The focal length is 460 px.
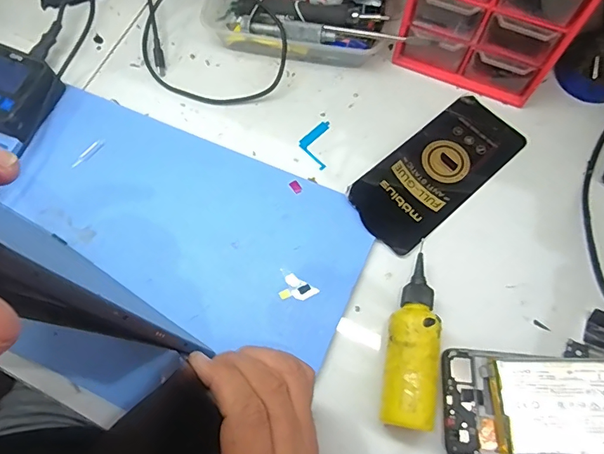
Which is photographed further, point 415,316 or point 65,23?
point 65,23

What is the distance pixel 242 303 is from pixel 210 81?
0.711 feet

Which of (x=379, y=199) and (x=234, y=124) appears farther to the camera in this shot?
(x=234, y=124)

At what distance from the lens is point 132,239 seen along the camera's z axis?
365 millimetres

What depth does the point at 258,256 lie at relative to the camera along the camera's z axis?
0.359 meters

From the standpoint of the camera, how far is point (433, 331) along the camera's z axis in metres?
0.316

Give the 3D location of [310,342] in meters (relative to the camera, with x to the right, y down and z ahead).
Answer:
(0.006, 0.085, 0.337)

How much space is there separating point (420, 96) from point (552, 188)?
0.135 m

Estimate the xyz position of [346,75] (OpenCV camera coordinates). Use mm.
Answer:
(40, -139, 433)

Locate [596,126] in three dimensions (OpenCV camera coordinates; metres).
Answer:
(0.253, -0.087, 0.414)

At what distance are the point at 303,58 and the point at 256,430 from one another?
13.19 inches

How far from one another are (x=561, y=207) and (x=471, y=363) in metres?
0.150

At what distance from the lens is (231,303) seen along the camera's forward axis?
13.60 inches

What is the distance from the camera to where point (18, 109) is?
1.240 feet

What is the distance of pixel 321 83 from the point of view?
1.411 ft

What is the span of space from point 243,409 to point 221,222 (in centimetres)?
17.8

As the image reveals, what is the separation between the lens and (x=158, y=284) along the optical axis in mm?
352

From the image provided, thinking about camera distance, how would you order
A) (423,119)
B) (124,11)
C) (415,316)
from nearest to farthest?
1. (415,316)
2. (423,119)
3. (124,11)

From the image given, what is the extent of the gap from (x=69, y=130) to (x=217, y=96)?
13.6 centimetres

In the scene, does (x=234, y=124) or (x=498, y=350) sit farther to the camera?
(x=234, y=124)

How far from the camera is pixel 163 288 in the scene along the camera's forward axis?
0.351 metres

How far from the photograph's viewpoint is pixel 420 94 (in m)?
0.423

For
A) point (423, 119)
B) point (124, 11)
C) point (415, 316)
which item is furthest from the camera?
point (124, 11)
